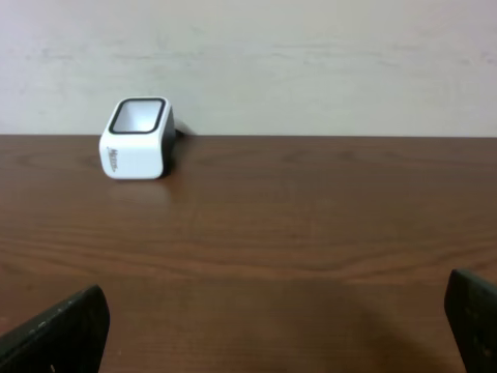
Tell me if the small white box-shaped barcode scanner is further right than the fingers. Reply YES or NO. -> NO.
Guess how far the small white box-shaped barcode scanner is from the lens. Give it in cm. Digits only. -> 46.3
